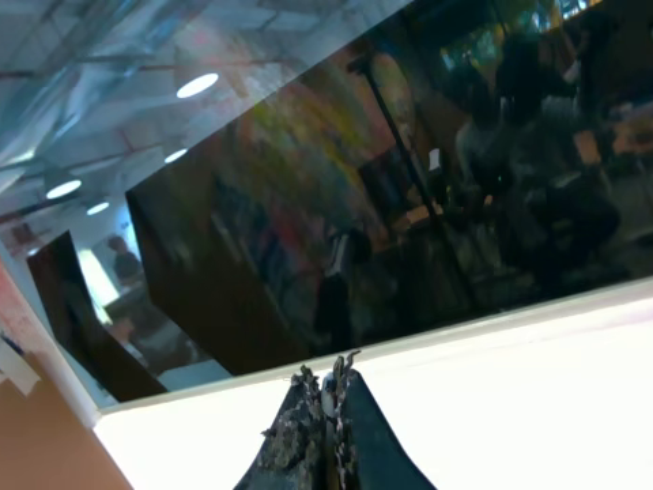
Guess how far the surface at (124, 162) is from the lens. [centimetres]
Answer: 84.0 centimetres.
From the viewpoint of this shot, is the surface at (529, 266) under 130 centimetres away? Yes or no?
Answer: Yes.
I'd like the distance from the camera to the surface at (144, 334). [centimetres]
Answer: 100.1 centimetres.
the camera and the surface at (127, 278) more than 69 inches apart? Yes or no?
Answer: No.
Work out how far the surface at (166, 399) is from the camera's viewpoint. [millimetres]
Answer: 1015 millimetres.
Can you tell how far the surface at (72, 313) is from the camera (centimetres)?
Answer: 107.3 centimetres.
